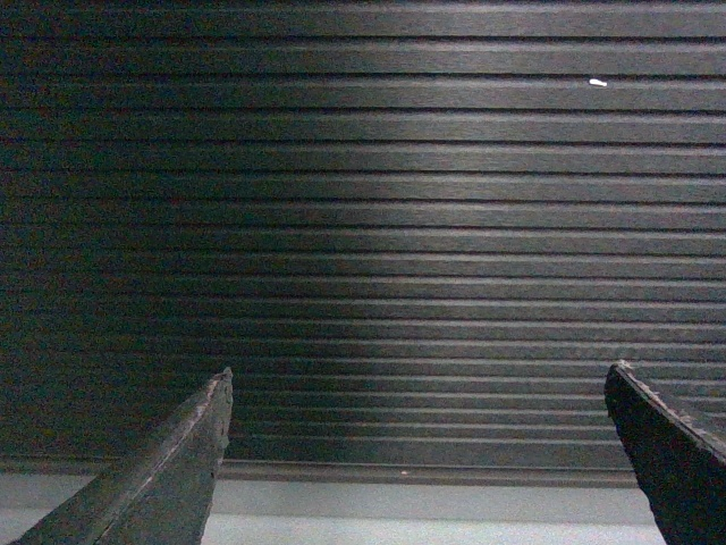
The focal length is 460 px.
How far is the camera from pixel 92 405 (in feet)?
1.489

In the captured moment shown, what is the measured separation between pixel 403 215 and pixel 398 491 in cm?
32.8

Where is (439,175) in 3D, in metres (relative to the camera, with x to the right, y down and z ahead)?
(0.050, -0.079, 0.339)

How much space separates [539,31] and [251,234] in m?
0.250

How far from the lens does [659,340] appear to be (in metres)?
0.408

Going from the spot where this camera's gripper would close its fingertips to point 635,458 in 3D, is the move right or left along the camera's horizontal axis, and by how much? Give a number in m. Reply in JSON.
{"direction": "right", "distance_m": 0.041}

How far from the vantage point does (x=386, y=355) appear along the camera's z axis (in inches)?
16.79

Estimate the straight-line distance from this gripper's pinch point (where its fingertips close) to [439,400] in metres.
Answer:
0.368

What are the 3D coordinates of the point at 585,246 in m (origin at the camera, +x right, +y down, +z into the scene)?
(0.171, -0.028, 0.365)

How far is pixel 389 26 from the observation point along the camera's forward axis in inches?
11.55

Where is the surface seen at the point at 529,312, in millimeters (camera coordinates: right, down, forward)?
(137, 27, 398)

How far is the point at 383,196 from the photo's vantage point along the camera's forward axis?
1.136 feet

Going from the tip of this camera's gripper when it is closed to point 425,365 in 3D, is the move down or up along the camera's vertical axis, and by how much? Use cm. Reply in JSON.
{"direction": "down", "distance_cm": 5.6}

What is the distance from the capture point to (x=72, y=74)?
31.2 centimetres

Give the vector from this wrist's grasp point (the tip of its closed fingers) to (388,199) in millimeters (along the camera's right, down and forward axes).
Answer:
(3, -86, 248)

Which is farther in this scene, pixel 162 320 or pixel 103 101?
pixel 162 320

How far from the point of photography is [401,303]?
15.52 inches

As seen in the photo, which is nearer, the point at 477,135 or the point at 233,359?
the point at 477,135

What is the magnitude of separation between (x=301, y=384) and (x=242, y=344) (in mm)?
71

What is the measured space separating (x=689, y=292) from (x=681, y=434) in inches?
14.90

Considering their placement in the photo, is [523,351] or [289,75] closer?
[289,75]

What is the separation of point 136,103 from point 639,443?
35.3cm

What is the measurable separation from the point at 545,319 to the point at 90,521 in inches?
15.37

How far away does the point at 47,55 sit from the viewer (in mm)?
307

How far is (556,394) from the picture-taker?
1.460 feet
